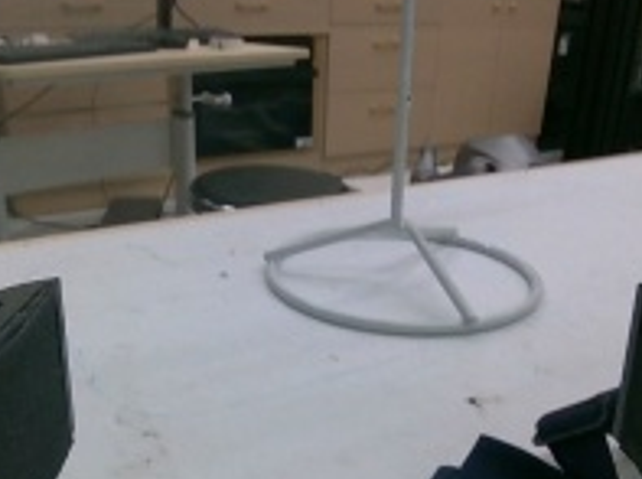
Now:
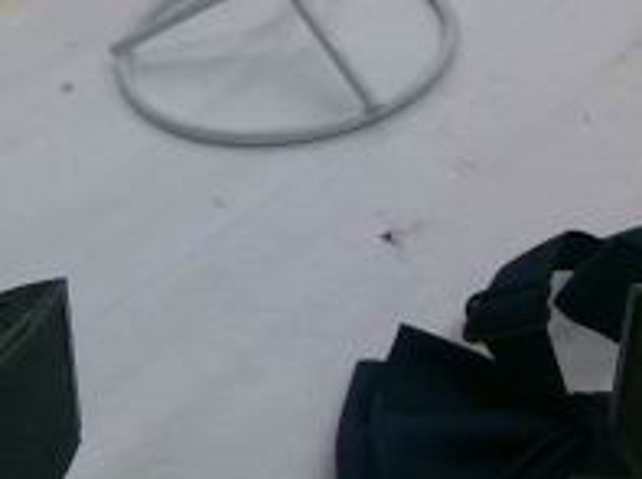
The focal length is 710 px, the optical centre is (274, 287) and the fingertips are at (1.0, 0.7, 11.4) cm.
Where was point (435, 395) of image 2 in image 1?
out of view
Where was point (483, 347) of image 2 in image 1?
[549, 452]
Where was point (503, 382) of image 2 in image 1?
out of view
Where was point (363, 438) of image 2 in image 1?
out of view
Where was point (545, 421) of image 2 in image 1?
out of view
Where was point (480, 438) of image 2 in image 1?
out of view
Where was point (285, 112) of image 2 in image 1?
[397, 314]
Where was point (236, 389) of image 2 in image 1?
[332, 469]
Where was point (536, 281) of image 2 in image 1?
[596, 407]
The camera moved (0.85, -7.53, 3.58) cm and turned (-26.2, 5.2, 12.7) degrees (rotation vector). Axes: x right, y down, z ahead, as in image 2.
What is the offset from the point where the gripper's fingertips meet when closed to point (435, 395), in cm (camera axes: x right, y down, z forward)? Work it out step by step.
In image 1: out of view, so can't triangulate
Depth: about 16.4 cm
Right of the camera = (x - centre x) * depth / focal length = (435 - 274) * 16.4 / 710 = 3.7 cm
Down from the camera = (y - centre y) * depth / focal length = (395 - 287) * 16.4 / 710 = 2.5 cm
Offset = (right, down, depth) - fingertips = (3.7, 2.5, 16.4) - (1.0, 0.7, 11.4) = (2.7, 1.8, 5.0) cm
Between the fingers? no
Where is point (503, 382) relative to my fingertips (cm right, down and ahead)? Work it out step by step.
In image 1: out of view, so can't triangulate
Depth: about 16.1 cm
Right of the camera = (x - centre x) * depth / focal length = (503 - 274) * 16.1 / 710 = 5.2 cm
Down from the camera = (y - centre y) * depth / focal length = (382 - 287) * 16.1 / 710 = 2.2 cm
Offset = (right, down, depth) - fingertips = (5.2, 2.2, 16.1) - (1.0, 0.7, 11.4) = (4.2, 1.5, 4.7) cm
Between the fingers? no
